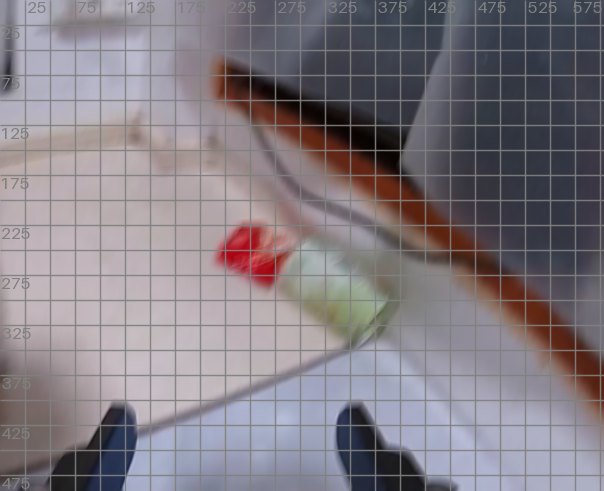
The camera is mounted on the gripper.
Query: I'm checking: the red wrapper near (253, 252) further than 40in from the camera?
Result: no
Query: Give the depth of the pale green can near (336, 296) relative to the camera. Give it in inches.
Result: 14.1
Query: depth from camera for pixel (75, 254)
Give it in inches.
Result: 15.1
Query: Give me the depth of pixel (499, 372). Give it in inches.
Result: 11.8
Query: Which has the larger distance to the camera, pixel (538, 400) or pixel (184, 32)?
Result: pixel (184, 32)
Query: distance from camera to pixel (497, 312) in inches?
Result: 11.7
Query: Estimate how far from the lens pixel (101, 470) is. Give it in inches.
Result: 2.9
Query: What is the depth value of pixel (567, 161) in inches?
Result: 7.1
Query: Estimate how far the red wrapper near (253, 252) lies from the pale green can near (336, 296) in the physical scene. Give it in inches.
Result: 4.6
